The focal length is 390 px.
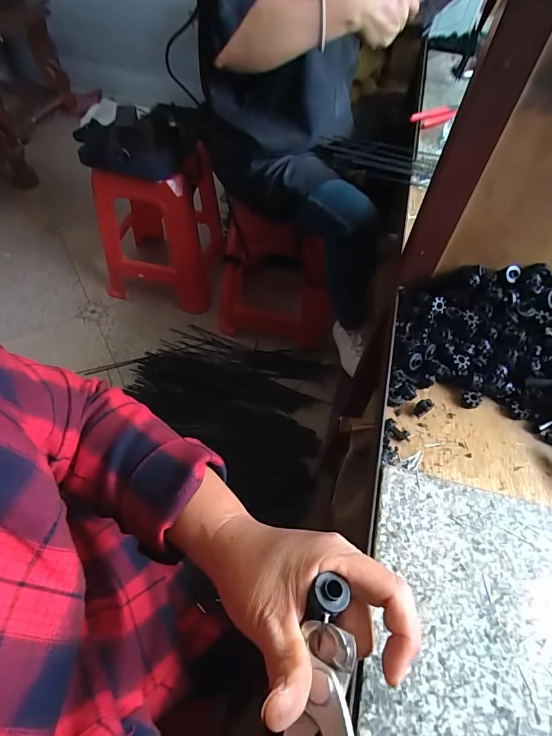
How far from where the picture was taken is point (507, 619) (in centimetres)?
28.0

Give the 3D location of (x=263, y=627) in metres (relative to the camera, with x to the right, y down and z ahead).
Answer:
(-0.006, 0.128, 0.192)

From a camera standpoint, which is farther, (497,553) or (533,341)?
(533,341)

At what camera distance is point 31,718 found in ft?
0.620

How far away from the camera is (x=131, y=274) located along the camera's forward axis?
4.776ft

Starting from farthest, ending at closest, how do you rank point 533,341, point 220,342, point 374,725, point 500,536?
point 220,342 > point 533,341 > point 500,536 > point 374,725

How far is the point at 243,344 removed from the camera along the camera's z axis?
147.8 cm

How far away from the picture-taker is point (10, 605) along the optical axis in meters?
0.194

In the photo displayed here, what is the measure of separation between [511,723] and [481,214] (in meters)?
0.421

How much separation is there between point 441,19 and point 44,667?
1557 millimetres

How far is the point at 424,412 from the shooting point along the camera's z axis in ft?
1.310

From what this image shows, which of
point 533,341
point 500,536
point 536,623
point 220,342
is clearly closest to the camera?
point 536,623

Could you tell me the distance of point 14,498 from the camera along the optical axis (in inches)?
7.90

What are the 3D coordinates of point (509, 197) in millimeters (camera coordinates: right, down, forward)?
(232, -169, 388)

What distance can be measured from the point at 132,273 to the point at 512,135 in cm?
134.6

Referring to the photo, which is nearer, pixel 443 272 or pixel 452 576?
pixel 452 576

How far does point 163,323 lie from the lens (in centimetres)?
154.3

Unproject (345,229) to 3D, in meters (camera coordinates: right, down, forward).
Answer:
(0.159, -0.316, 0.890)

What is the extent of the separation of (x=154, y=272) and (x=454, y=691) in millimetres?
1482

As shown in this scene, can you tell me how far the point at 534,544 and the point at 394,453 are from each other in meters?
0.127

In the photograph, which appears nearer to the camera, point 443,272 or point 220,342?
point 443,272

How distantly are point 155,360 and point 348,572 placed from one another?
50.15 inches

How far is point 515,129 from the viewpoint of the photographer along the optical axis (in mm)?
333
